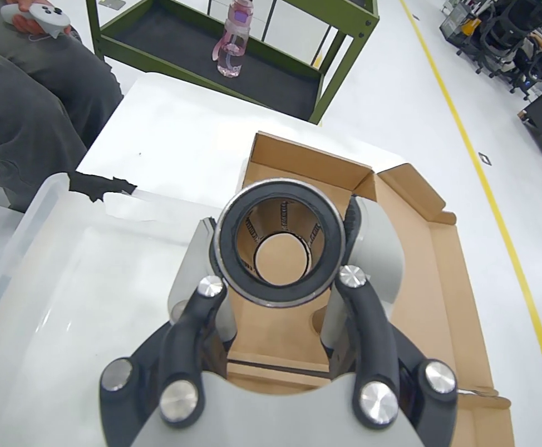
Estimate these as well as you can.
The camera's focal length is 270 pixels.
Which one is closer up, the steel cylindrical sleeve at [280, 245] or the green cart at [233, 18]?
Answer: the steel cylindrical sleeve
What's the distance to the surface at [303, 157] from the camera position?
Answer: 17.8 inches
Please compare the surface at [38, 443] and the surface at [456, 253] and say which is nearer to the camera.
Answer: the surface at [38, 443]
